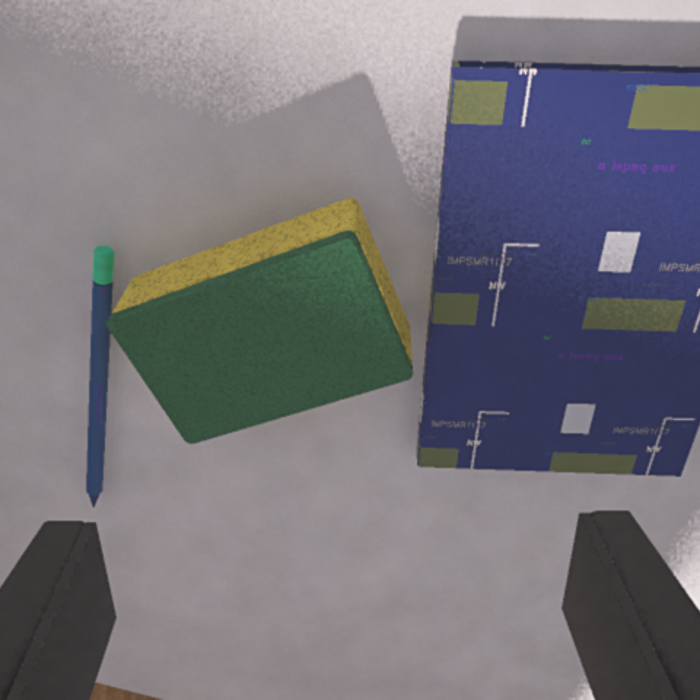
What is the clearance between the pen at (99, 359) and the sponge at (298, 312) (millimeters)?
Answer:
7 millimetres
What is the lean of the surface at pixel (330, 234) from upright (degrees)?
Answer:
1 degree
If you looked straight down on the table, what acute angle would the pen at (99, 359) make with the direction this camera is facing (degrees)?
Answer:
10 degrees
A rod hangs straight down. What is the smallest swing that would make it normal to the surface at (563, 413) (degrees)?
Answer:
0 degrees
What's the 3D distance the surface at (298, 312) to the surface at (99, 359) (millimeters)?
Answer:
104 millimetres
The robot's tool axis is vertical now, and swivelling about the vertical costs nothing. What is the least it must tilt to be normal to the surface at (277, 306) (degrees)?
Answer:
0 degrees
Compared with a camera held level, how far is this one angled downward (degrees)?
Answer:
56 degrees
